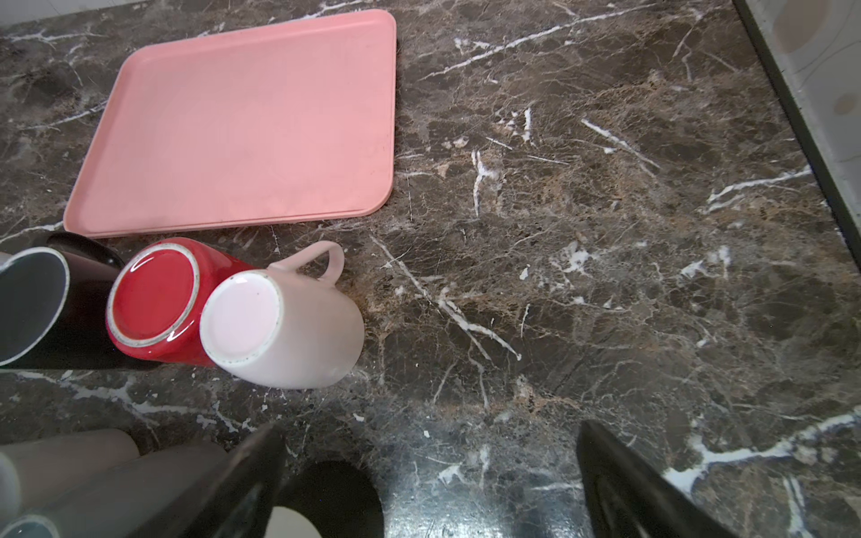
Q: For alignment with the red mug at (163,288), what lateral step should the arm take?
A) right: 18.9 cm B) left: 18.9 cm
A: B
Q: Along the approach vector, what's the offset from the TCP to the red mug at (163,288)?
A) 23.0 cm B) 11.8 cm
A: B
